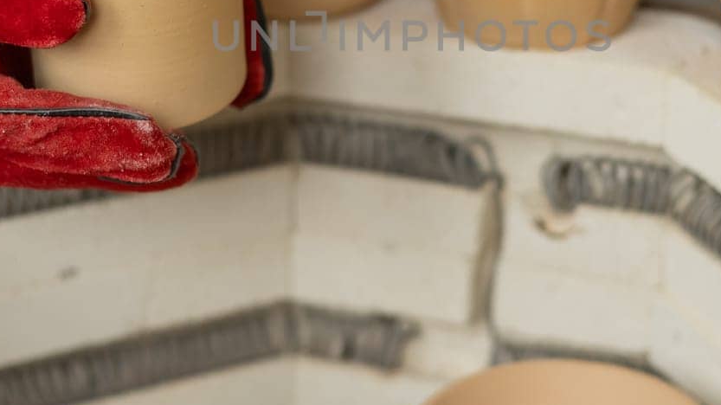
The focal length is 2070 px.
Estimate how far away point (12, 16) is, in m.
0.841
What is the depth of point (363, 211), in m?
1.053
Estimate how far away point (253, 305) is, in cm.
107.2
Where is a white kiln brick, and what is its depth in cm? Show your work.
Pixel: (479, 72)
Edge pixels: (292, 55), (658, 105)
Size in pixels = √((658 - 292)² + (105 - 55)²) = 369 px
True size ≈ 18.1 cm
Distance = focal length × true size / size in pixels = 2070 × 18.1 / 369 = 101.5 cm
